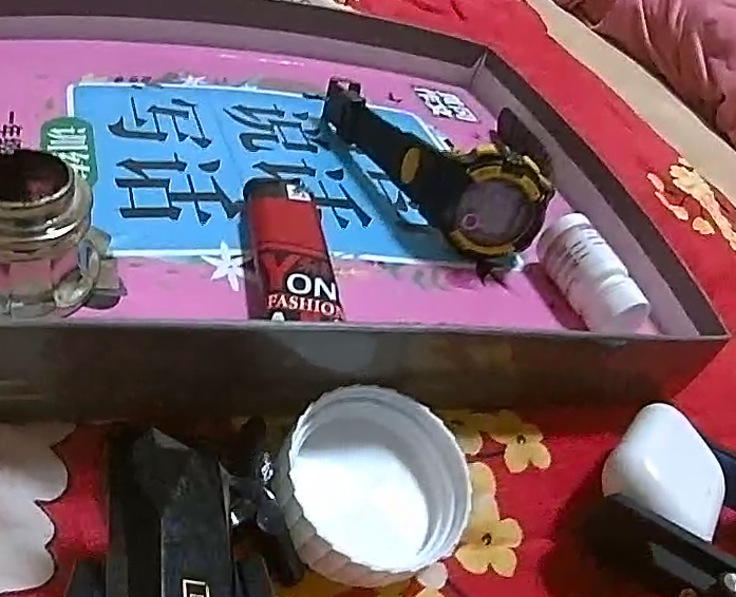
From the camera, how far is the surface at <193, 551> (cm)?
9.9
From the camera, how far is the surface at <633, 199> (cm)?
28.0
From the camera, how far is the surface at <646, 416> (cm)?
19.4
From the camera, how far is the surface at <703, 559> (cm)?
14.6
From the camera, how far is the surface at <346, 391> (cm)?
16.3
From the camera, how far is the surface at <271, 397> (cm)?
16.0
